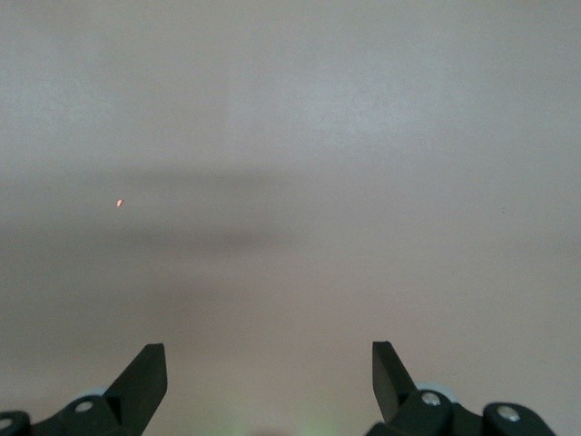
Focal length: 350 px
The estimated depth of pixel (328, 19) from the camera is 21 in.
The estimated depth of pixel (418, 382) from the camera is 26 in.
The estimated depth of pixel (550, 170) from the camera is 23 in.
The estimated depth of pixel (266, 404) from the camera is 27 in.
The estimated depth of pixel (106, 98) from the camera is 22 in.
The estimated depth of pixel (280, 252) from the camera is 24 in.
